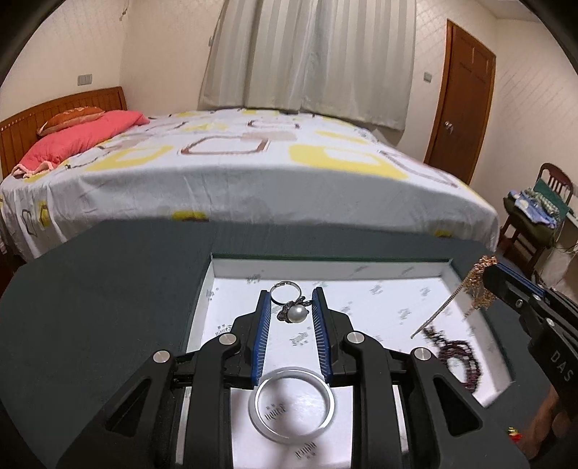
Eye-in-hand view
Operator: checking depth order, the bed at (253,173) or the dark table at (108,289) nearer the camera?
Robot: the dark table
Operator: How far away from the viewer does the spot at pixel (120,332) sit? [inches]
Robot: 7 inches
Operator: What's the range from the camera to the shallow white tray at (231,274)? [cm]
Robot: 25 centimeters
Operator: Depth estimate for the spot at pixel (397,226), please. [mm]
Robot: 425 millimeters
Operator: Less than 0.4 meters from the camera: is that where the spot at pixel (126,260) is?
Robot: yep
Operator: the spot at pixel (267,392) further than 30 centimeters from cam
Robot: nope
